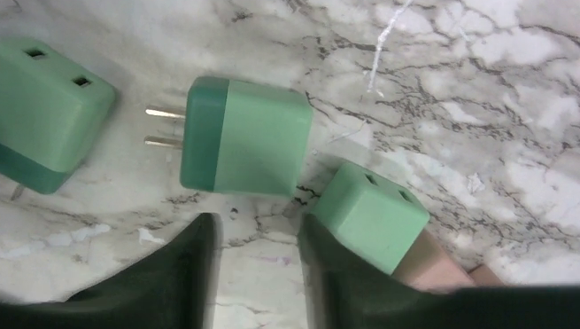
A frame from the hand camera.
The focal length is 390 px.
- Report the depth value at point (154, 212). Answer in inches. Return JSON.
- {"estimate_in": 7.1}
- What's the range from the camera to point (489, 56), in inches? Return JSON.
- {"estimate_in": 6.4}
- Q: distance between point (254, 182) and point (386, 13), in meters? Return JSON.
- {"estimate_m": 0.083}
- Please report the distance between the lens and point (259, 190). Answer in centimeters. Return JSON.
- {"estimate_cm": 14.9}
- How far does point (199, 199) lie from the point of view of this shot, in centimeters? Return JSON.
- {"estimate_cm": 17.9}
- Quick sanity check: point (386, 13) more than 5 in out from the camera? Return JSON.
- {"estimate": true}
